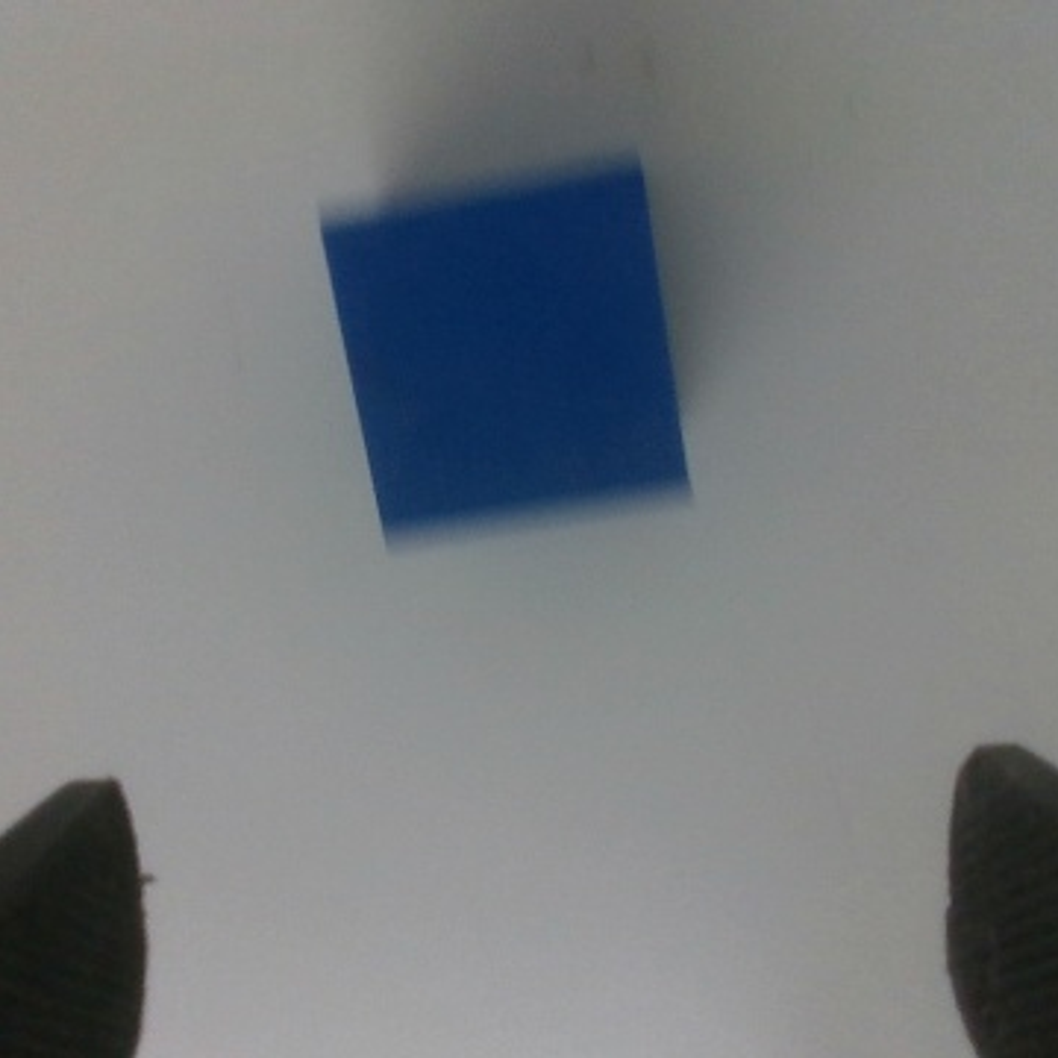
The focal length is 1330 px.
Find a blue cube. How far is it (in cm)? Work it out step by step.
Pixel: (495, 283)
Edges: (481, 194), (529, 507)
Apparent size = √((529 − 481)² + (507 − 194)²) = 317 px
Real size ≈ 4.7 cm
Distance from the camera = focal length × real size ÷ apparent size = 1330 × 4.7 ÷ 317 = 19.7 cm
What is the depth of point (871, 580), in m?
0.26
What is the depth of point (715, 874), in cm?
27.1
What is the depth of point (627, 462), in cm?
20.2
